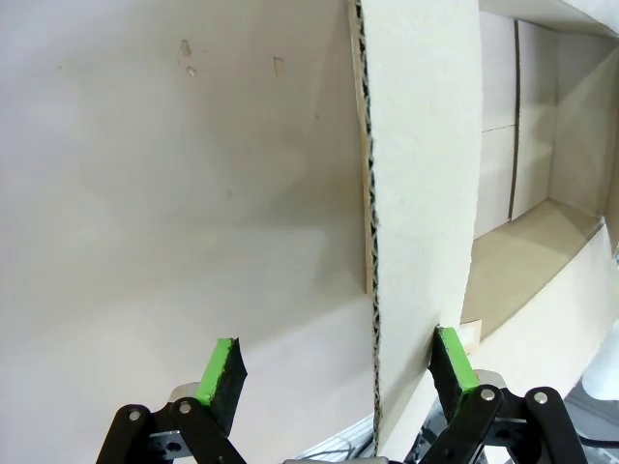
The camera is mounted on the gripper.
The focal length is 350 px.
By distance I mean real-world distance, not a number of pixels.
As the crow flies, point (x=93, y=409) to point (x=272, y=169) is 9.1 in.
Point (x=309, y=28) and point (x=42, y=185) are 7.4 in apart.
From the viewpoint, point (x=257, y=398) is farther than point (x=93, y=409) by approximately 3.3 in.
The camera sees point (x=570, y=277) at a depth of 11.8 in.
